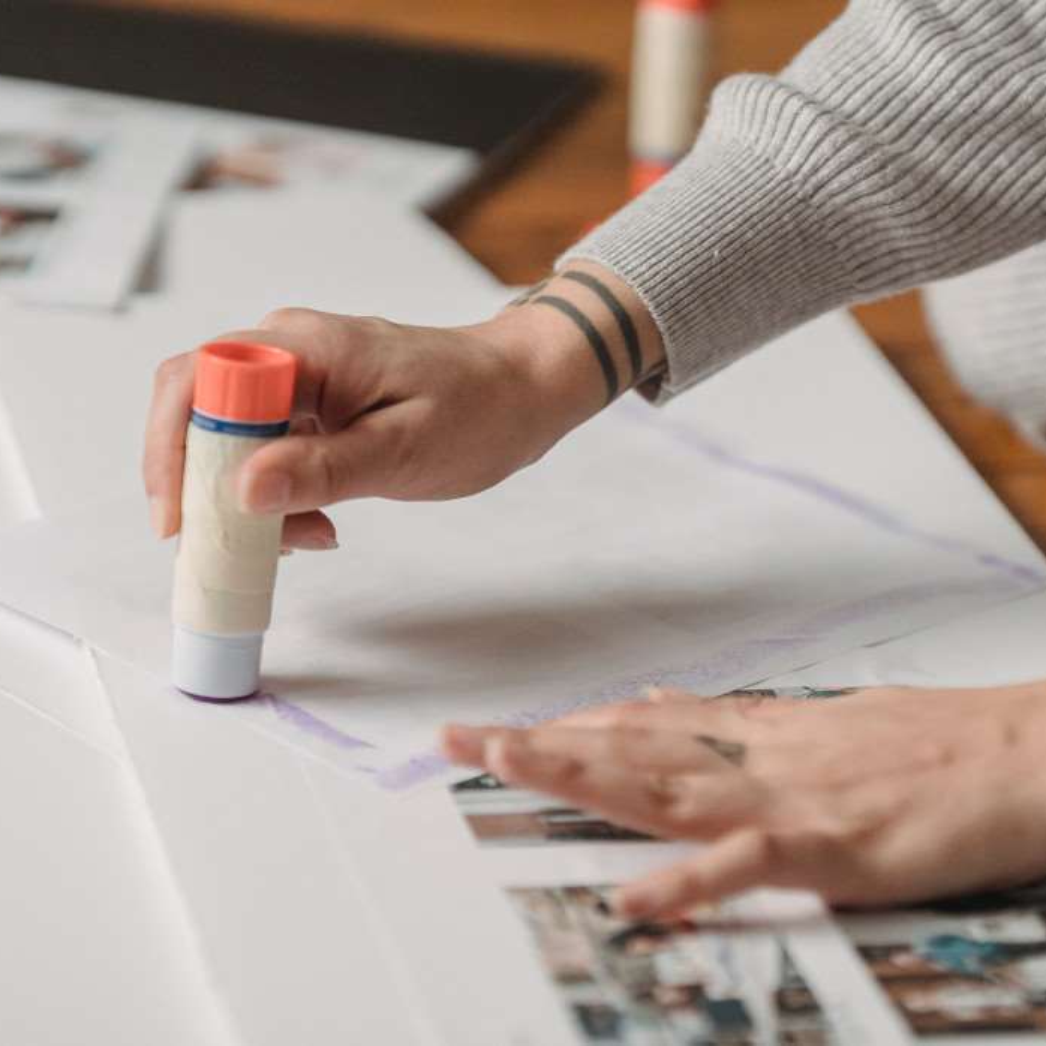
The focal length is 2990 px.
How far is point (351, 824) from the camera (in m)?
0.756
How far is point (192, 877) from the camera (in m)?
0.732
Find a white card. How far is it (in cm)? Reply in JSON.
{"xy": [528, 592], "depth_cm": 87.7}
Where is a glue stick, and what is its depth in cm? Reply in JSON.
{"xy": [224, 525], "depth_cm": 76.9}
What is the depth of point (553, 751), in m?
0.740
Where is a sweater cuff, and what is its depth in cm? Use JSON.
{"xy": [724, 246], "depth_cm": 86.0}
